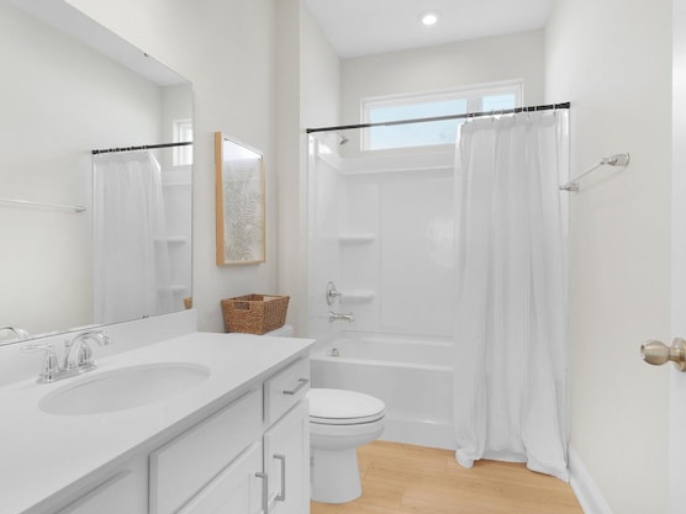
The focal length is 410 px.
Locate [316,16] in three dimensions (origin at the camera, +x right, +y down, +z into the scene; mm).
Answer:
(-189, -1700, 2877)

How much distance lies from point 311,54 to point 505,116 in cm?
140

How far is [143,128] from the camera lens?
1.48m

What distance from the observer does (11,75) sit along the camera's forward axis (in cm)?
102

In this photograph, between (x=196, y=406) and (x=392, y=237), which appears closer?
(x=196, y=406)

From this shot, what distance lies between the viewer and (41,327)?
1.11 m

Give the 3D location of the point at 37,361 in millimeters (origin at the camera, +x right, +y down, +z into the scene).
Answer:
(-829, 285, 1083)

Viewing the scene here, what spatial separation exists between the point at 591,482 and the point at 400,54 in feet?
10.4

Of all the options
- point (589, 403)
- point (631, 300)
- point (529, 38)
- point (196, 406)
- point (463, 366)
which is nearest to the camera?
point (196, 406)

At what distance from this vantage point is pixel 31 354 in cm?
107

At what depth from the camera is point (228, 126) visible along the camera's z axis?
6.78 ft

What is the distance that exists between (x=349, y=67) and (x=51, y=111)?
9.30 feet

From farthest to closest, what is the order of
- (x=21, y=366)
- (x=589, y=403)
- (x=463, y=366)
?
(x=463, y=366)
(x=589, y=403)
(x=21, y=366)

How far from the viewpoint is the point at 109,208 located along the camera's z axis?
1296mm

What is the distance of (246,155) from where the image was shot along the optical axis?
7.20ft

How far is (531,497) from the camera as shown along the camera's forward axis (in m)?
1.93

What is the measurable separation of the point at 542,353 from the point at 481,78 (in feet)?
7.11

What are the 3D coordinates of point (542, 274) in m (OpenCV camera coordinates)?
(1.08, 0.09, 2.23)

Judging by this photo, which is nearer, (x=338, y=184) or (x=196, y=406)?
(x=196, y=406)

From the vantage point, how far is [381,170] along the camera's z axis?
3372 millimetres

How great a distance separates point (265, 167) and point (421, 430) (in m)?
1.86

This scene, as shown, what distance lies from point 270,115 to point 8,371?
6.50 ft
